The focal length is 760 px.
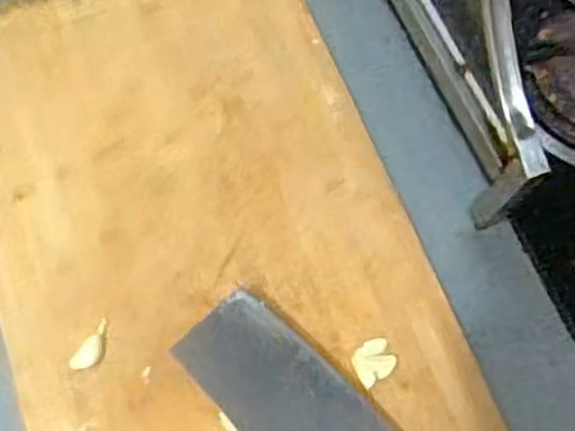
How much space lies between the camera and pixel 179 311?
2.008 ft

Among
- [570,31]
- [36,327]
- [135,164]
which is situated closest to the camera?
[36,327]

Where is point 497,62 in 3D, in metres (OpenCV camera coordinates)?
(0.162, -0.119, 0.620)

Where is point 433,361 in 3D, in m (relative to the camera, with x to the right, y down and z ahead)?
(0.117, 0.118, 0.624)

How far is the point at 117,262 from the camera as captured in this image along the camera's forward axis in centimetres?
62.4

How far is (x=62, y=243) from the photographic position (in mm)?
622

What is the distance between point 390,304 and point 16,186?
0.332 meters

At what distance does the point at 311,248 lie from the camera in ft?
2.118

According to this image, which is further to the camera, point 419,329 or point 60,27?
point 60,27

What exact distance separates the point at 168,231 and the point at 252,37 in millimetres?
210

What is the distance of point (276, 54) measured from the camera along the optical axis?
0.718m

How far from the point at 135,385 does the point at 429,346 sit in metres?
0.240

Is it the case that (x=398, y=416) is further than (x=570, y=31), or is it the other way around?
(x=570, y=31)

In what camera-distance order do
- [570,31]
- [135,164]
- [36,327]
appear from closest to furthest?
[36,327] < [135,164] < [570,31]

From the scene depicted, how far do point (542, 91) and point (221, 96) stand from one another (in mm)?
303

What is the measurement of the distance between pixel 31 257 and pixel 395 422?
32.5 cm

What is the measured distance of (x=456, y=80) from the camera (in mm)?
687

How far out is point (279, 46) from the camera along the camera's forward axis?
0.722 m

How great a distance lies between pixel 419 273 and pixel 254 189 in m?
0.156

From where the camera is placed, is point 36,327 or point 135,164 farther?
point 135,164

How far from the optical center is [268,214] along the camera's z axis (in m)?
0.651

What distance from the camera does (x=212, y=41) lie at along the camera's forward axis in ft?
2.335

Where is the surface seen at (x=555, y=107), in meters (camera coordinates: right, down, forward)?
(0.247, -0.100, 0.744)
